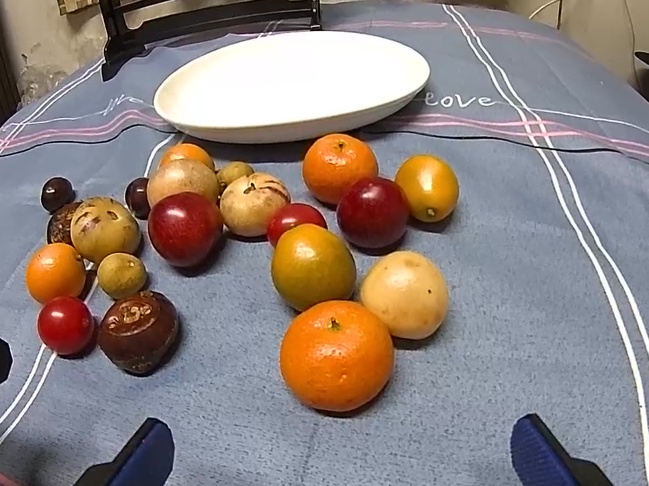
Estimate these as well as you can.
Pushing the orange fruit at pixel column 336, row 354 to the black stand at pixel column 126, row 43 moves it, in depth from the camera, farther
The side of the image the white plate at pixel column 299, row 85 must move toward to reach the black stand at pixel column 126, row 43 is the left.
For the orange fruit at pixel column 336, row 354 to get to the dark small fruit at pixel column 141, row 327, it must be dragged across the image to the left.
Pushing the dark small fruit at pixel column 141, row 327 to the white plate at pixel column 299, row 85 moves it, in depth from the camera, farther
